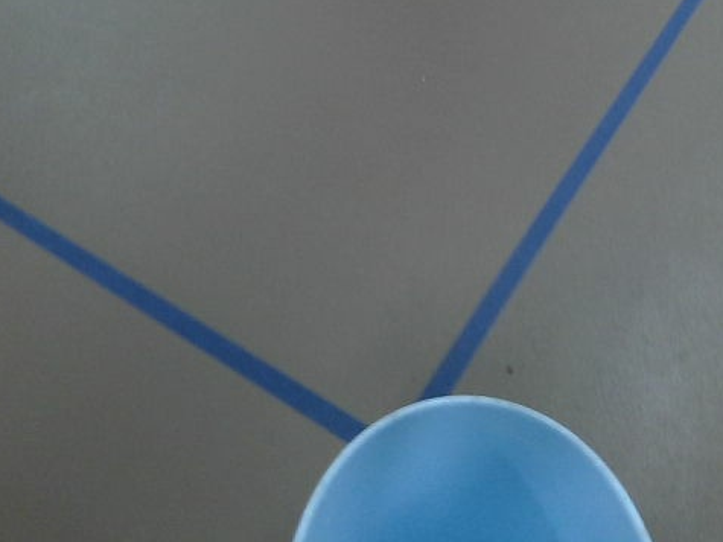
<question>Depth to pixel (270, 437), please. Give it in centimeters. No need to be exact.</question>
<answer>27 cm.</answer>
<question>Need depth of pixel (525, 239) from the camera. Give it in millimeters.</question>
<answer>324 mm.</answer>
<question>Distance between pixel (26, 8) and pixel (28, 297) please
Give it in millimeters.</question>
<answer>215 mm.</answer>
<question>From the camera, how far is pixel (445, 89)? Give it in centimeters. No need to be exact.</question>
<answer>38 cm.</answer>
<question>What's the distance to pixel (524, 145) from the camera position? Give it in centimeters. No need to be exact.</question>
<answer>36 cm.</answer>
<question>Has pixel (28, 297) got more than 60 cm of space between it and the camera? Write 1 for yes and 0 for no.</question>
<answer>0</answer>
